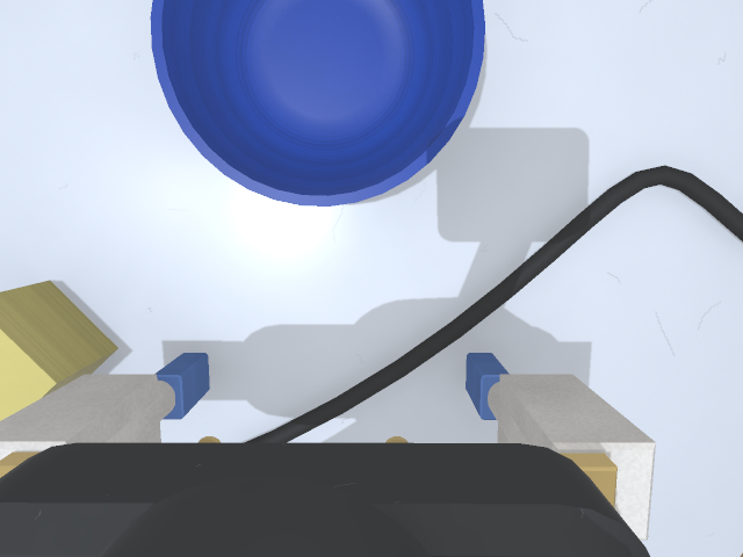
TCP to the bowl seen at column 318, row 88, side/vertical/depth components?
Left: 5 mm; up: 93 mm; back: 4 mm
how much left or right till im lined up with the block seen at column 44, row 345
Left: 85 mm
